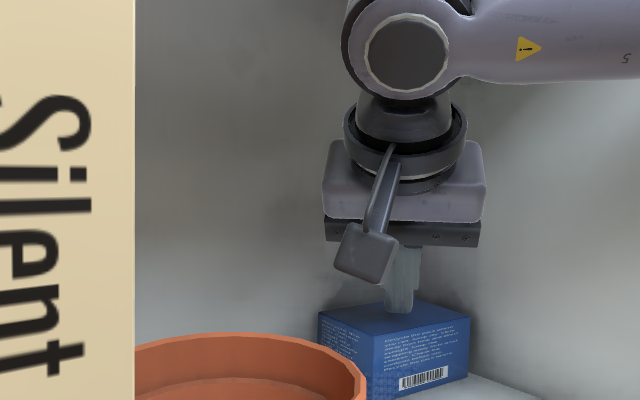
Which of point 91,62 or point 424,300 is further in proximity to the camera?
point 424,300

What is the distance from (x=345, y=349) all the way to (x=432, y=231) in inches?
4.91

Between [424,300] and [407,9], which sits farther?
[424,300]

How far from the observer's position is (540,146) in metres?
0.392

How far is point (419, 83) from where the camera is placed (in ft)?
0.825

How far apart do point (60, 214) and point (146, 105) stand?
0.796ft

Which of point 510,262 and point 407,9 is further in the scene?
point 510,262

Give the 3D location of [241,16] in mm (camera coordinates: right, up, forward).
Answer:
(-53, 124, 366)

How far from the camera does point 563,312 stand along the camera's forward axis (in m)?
0.383

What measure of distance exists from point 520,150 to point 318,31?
0.176 m

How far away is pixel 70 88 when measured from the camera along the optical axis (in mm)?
99

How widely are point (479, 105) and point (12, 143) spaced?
1.269 feet

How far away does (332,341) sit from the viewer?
41.2 centimetres

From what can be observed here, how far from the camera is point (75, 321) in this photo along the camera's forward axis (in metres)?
0.103

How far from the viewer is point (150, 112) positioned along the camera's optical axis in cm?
32.9

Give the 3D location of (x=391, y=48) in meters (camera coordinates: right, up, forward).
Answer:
(0.032, 0.067, 0.241)

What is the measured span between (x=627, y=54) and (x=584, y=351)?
0.729 ft

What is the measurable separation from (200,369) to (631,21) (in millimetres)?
233

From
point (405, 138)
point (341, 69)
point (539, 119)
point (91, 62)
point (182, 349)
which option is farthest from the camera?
point (341, 69)

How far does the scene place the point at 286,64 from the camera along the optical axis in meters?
0.392

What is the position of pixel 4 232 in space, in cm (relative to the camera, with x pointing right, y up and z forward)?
(-5.5, -0.6, 9.4)

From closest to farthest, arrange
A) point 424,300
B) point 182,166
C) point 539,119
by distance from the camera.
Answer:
point 182,166 → point 539,119 → point 424,300

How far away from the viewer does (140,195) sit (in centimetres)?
32.9
